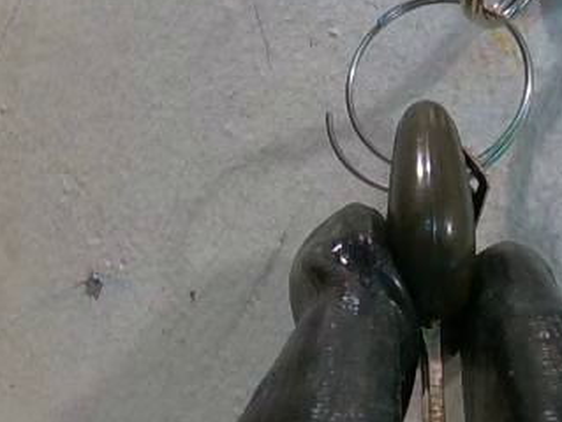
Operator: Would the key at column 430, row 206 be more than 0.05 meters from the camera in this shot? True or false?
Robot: true
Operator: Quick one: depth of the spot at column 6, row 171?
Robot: Roughly 0.239 meters from the viewpoint.
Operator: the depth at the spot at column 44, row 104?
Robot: Depth: 0.227 meters.
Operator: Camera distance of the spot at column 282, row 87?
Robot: I'd estimate 0.156 meters.
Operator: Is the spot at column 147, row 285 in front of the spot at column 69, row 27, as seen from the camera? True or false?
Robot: true
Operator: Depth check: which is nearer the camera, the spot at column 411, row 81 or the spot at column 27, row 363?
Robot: The closer one is the spot at column 411, row 81.
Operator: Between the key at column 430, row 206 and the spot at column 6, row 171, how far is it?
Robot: They're about 0.178 meters apart.
